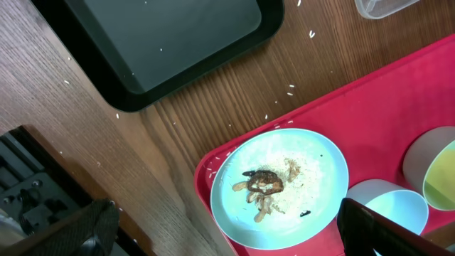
Would turning the camera to the left make the black tray at (130, 95) drift toward the edge of the frame? no
To centre the red tray at (373, 116) in the shot, which way should the camera pan, left or right? right
